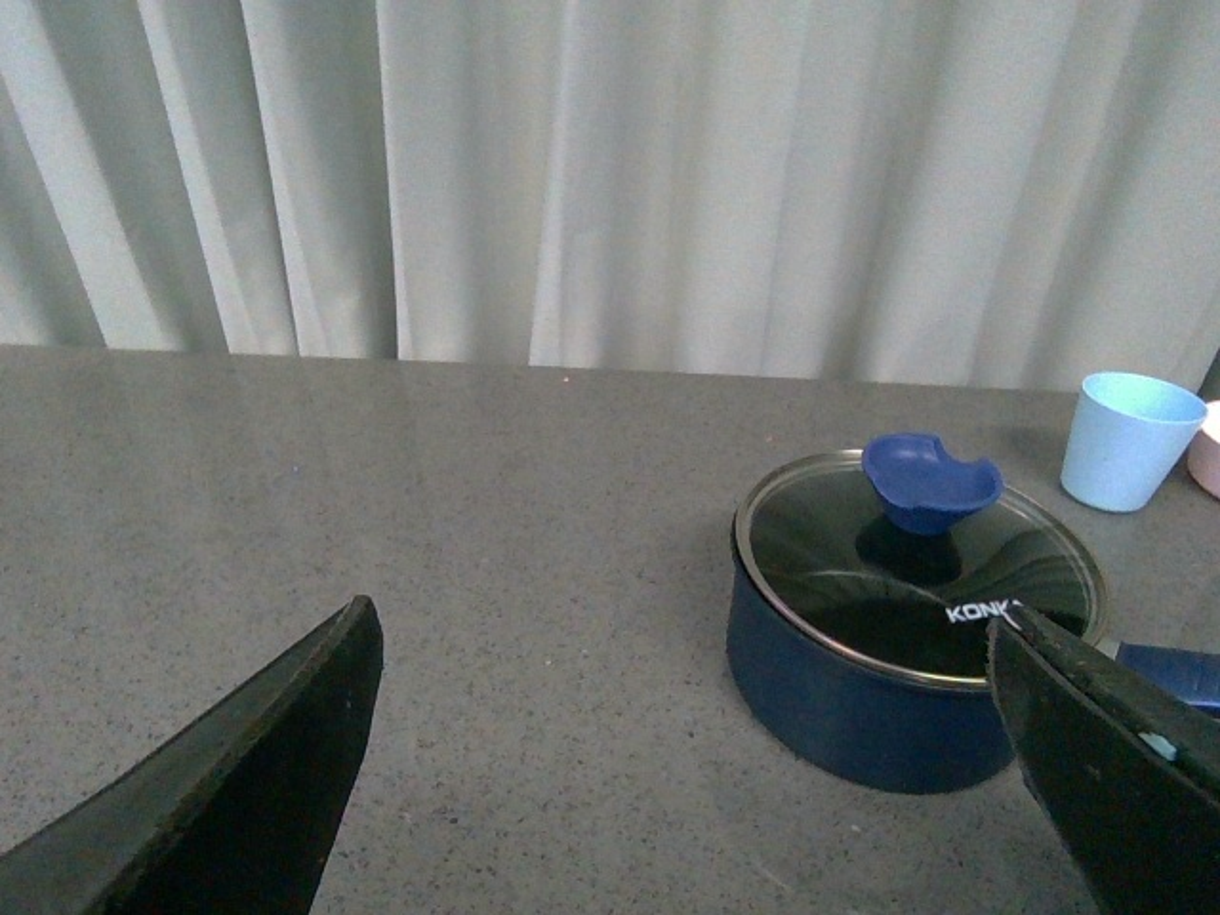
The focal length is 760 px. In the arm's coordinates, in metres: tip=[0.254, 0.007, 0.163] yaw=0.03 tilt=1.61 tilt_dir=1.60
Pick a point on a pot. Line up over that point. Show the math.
Pot: pixel (858, 696)
Where the gripper would land: below the picture
Gap right in the picture ≈ 0.101 m
Gap up in the picture ≈ 0.158 m
Picture right, in the arm's axes = (cos(yaw), sin(yaw)) = (cos(0.03), sin(0.03)) = (1.000, 0.030)
Picture up, in the arm's axes = (-sin(yaw), cos(yaw)) = (-0.030, 1.000)
Move = gap right * picture right + gap up * picture up = 0.101 * (1.000, 0.030) + 0.158 * (-0.030, 1.000) = (0.096, 0.161) m
New position = tip + move = (0.254, 0.007) + (0.096, 0.161) = (0.350, 0.168) m
Distance to move = sqrt(0.096^2 + 0.161^2) = 0.187 m
Lined up to begin with (within 0.02 m)? 0.187 >= 0.02, so no
